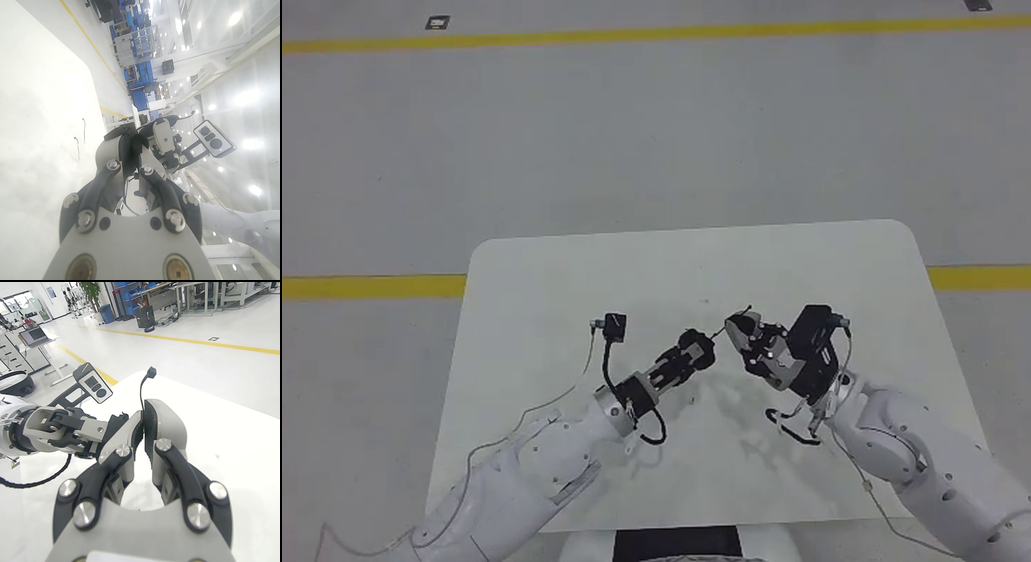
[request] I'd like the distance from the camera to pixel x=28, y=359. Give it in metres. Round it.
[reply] 3.2 metres
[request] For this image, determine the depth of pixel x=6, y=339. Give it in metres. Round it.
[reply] 2.9 metres
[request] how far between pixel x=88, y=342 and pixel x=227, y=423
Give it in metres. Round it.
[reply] 4.5 metres
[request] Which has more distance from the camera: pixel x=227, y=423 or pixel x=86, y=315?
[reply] pixel x=86, y=315
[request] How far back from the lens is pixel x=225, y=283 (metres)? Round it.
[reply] 2.8 metres
